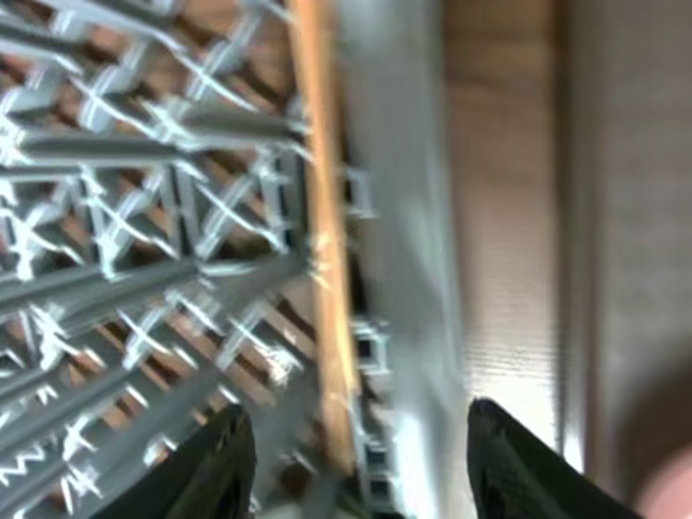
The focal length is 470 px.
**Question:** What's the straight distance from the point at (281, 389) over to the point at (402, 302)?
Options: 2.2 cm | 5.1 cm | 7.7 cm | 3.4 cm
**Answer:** 7.7 cm

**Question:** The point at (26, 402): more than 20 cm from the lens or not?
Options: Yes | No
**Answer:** Yes

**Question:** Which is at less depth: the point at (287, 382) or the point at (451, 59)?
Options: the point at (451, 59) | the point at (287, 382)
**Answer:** the point at (451, 59)

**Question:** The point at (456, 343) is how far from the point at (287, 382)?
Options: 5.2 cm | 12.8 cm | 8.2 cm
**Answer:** 8.2 cm

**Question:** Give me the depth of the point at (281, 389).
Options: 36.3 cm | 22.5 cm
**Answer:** 22.5 cm

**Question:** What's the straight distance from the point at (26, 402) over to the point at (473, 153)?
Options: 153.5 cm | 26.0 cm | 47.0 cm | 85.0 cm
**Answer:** 26.0 cm

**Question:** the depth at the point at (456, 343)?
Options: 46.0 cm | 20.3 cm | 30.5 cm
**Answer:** 20.3 cm

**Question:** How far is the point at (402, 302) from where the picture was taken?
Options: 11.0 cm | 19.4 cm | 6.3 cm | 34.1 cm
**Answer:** 19.4 cm

